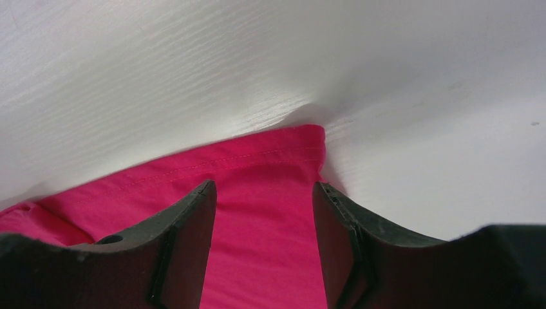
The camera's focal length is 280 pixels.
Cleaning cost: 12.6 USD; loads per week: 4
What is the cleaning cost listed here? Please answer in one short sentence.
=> The cleaning cost is 12.6 USD.
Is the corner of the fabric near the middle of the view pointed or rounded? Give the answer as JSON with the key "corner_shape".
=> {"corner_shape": "rounded"}
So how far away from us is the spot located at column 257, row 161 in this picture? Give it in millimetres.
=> 185
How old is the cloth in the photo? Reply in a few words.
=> Can't tell from the photo.
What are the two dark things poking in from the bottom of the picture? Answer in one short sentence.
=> They look like the fingers of a gripper.
